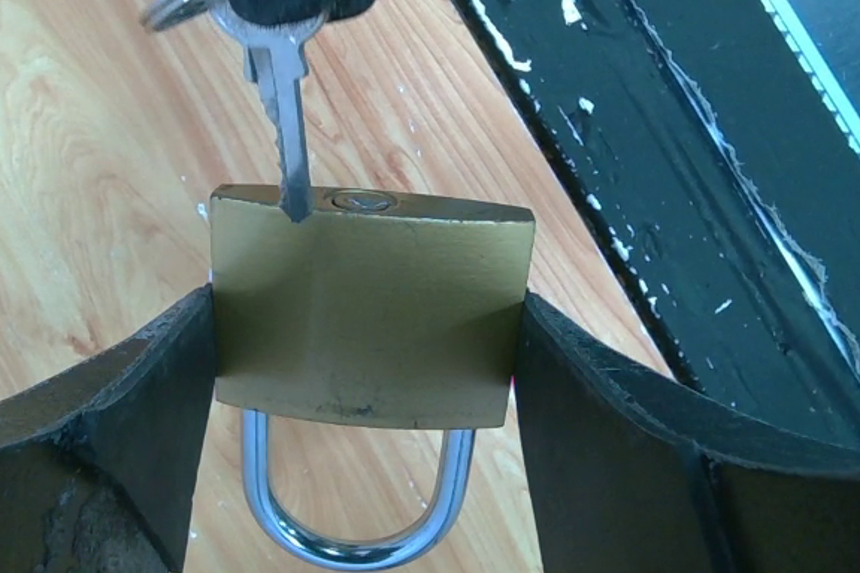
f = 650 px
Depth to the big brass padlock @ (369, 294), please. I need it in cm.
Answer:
13.0
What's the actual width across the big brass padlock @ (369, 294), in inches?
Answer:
2.5
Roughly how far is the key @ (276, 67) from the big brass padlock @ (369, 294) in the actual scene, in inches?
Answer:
2.2
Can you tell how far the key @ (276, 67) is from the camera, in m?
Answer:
0.091
